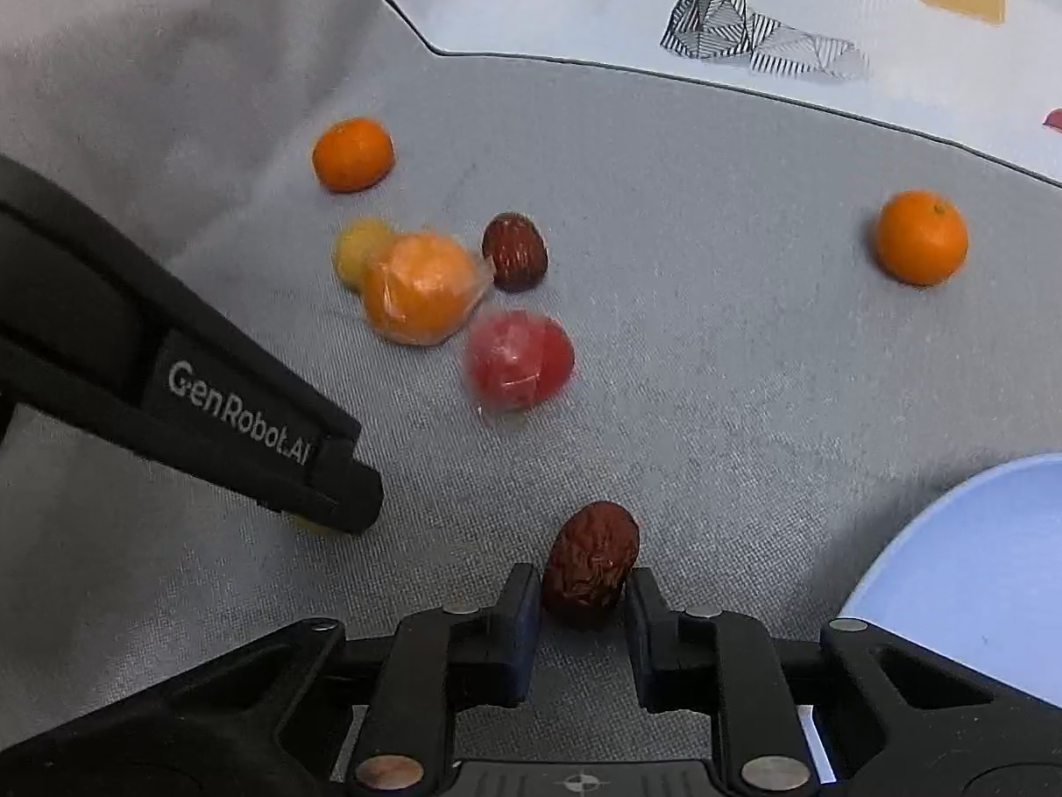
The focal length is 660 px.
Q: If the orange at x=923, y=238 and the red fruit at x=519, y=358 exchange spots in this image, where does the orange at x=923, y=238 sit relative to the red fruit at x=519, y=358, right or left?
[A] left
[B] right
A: [A] left
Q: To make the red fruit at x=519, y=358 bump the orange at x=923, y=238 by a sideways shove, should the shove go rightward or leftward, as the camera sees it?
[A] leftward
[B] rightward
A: [B] rightward
